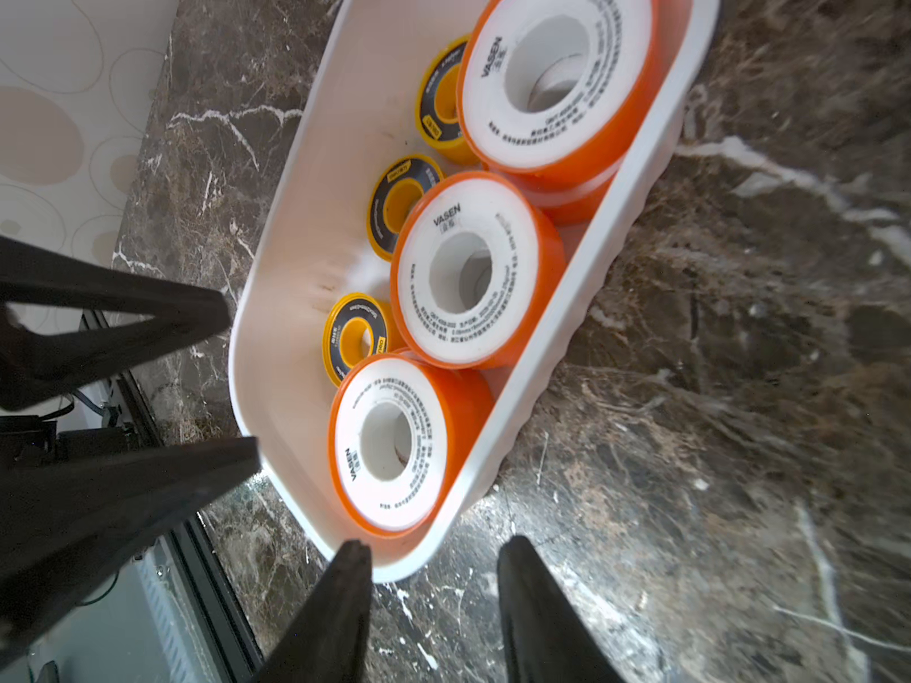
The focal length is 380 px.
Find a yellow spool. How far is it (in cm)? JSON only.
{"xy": [437, 98], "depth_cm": 20.4}
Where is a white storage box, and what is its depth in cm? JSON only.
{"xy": [316, 262], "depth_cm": 23.1}
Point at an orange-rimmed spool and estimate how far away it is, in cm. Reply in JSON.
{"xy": [558, 79], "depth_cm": 14.4}
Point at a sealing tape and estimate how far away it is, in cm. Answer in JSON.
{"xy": [479, 259], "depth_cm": 15.5}
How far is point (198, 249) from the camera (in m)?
0.393
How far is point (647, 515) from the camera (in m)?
0.154
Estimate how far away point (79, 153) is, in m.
0.517
